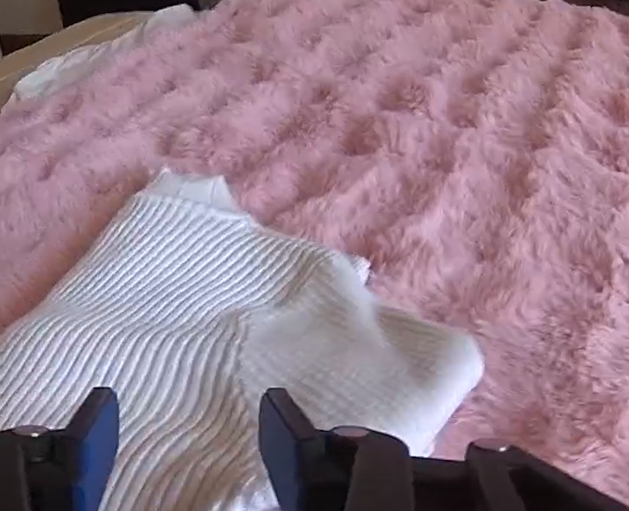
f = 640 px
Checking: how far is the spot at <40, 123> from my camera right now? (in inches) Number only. 21.8
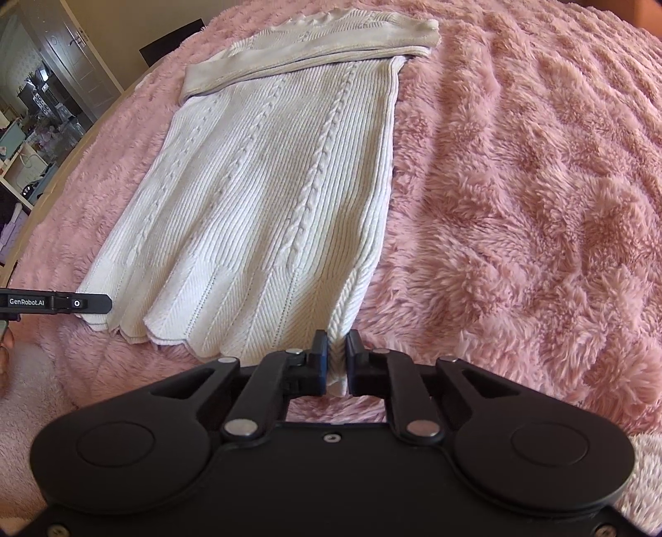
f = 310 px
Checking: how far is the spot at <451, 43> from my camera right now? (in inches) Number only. 12.1
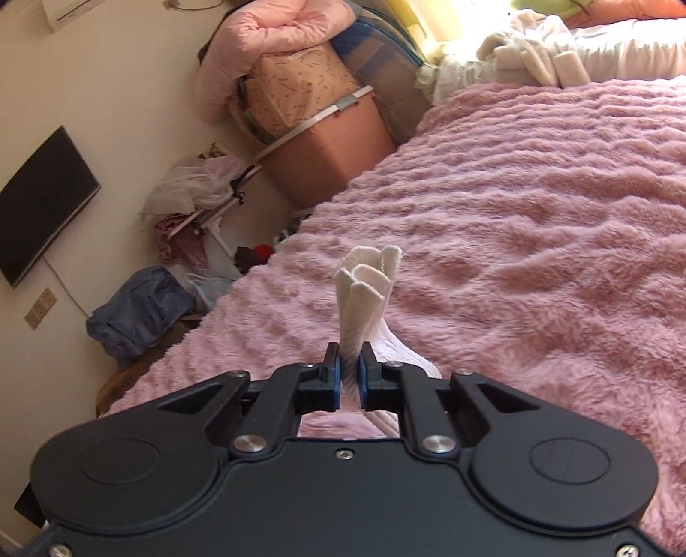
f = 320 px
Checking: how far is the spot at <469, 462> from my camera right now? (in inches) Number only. 2.0
